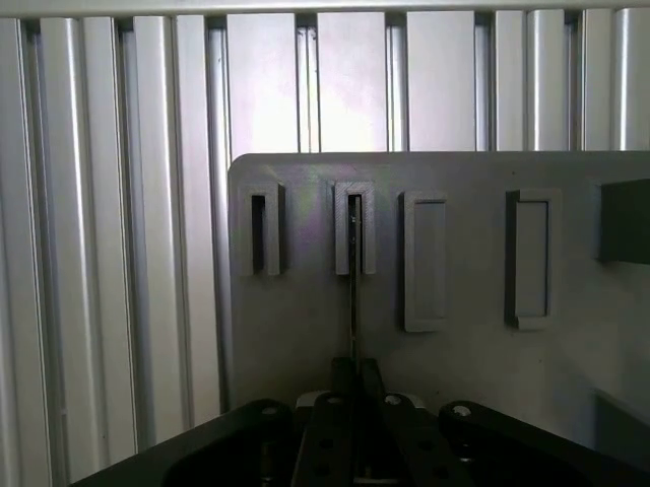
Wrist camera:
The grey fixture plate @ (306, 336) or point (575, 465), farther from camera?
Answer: The grey fixture plate @ (306, 336).
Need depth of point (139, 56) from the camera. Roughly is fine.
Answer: 174 mm.
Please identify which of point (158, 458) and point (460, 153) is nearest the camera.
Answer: Point (158, 458).
